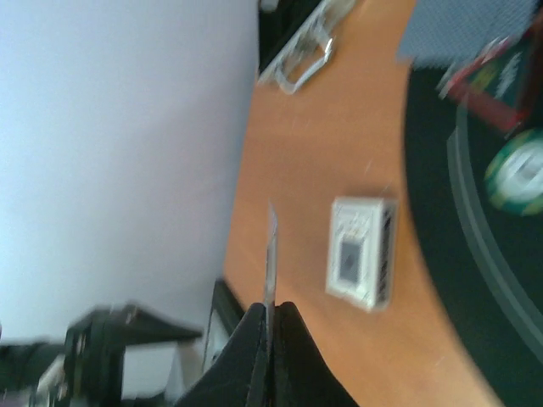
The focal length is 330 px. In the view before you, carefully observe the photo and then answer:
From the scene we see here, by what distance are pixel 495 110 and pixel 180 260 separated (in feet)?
1.969

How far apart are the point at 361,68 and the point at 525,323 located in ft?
0.837

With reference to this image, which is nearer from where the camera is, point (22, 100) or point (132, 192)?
point (22, 100)

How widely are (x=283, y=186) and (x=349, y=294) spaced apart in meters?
0.205

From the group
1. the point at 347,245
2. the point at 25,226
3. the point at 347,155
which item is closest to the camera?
the point at 347,245

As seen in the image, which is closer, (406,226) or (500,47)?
(500,47)

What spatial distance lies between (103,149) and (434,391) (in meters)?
0.570

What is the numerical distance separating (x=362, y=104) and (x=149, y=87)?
1.308 ft

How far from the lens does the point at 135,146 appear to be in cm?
58.5

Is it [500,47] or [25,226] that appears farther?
[25,226]

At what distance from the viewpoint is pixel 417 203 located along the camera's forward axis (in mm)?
258

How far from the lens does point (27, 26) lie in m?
0.483

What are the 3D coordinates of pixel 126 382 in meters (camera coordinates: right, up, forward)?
(-0.309, -0.383, 0.699)

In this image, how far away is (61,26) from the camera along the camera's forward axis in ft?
1.636

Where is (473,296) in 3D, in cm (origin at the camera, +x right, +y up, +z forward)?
(13.0, -6.1, 21.3)

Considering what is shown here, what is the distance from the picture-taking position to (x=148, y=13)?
1.766 ft

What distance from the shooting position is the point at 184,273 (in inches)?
27.09

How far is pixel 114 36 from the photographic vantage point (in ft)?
1.733

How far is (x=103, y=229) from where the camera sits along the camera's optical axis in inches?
23.70

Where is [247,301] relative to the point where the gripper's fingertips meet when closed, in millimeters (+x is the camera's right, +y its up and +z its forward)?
(-42, -128, 452)

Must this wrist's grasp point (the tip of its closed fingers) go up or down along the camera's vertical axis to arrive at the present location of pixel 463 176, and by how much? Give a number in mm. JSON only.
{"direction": "up", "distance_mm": 52}

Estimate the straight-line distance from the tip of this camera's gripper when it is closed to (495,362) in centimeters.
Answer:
18.0

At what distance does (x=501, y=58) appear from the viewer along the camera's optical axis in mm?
204

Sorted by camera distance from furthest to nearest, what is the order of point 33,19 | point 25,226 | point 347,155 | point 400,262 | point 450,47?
1. point 25,226
2. point 33,19
3. point 347,155
4. point 400,262
5. point 450,47

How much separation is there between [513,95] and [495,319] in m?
0.135

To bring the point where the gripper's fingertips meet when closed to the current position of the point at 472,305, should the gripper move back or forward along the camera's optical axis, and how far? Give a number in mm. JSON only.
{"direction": "forward", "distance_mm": 118}

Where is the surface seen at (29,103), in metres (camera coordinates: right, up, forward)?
(-0.375, 0.153, 0.508)
